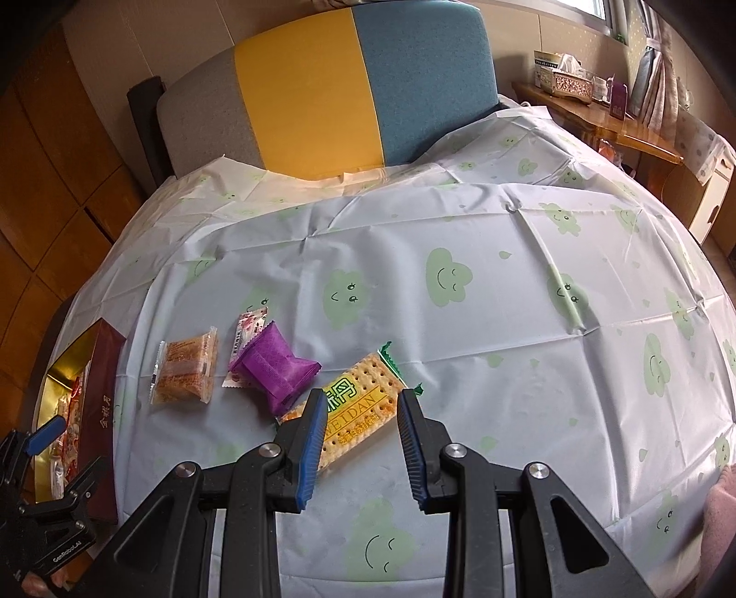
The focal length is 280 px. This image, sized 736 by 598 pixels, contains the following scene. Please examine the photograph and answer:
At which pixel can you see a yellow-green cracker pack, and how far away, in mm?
(354,407), 189 mm

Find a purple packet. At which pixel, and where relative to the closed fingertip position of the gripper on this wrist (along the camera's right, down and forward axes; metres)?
[276,370], offset (-0.066, 0.001, 0.077)

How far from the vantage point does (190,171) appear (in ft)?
2.539

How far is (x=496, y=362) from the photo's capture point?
0.202 meters

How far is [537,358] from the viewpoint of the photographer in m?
0.195

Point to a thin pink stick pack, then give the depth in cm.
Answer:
[249,331], 24.7 cm

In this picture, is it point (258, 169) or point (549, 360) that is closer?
point (549, 360)

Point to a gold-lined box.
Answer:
(104, 400)

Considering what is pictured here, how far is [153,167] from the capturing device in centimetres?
79.1

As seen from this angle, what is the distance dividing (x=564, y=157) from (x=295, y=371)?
23.11 inches

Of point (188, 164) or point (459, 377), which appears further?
point (188, 164)

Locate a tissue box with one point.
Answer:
[568,78]

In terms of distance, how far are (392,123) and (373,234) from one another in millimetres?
593

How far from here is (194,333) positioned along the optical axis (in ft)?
0.907

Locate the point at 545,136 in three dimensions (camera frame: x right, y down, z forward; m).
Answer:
(0.404, -0.405, 0.423)

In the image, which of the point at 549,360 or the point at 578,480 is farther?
the point at 549,360

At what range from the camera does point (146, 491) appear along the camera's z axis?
0.590ft

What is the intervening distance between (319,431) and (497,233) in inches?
10.84

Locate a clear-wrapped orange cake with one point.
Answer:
(186,370)

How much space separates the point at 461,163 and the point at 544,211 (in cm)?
38.6

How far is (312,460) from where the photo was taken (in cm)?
8.2

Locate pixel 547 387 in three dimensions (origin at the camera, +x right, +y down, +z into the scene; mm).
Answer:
(144, 51, 181)

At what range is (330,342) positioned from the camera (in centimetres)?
24.2
